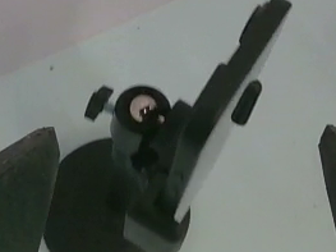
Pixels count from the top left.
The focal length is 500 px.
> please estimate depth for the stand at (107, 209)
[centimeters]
Around 37.7 centimeters.
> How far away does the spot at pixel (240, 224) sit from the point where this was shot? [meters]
About 0.406 meters from the camera.
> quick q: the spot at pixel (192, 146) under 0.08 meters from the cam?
Nope.
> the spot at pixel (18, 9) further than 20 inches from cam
Nope.
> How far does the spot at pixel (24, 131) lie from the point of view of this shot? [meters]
Roughly 0.412 meters.
